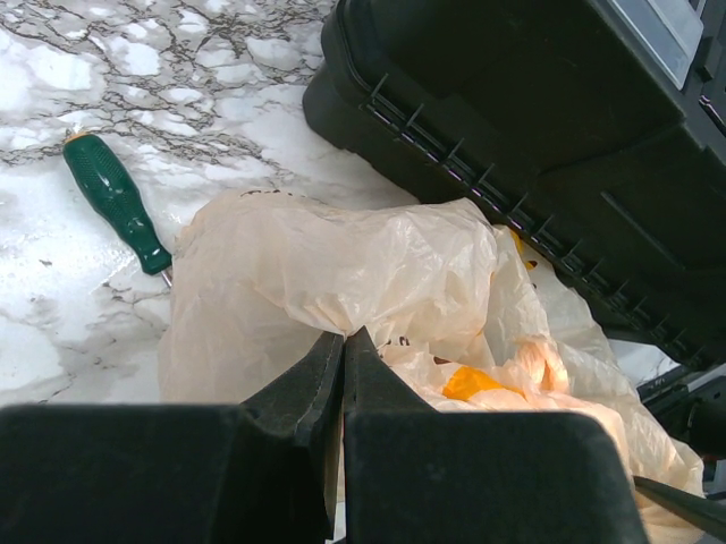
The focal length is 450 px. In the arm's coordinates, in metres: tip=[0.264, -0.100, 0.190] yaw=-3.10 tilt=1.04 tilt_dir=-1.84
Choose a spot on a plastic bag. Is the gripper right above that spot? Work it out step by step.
Plastic bag: pixel (342, 255)
Going straight down, the gripper lands at: (239, 325)
Offset right in the image ≈ -0.001 m
Offset up in the image ≈ 0.026 m
Image right, in the arm's axes = (cos(yaw), sin(yaw)) = (cos(-3.10), sin(-3.10)) = (-0.999, -0.042)
Image up, in the arm's axes = (-sin(yaw), cos(yaw)) = (0.042, -0.999)
Move = offset right × image right + offset up × image up = -0.001 × (-0.999, -0.042) + 0.026 × (0.042, -0.999) = (0.002, -0.026) m
New position = tip + move = (0.264, -0.100) + (0.002, -0.026) = (0.266, -0.126) m
Length of the move = √(0.002² + (-0.026)²) = 0.026 m
Lined up (within 0.02 m)? 0.026 ≥ 0.02, so no
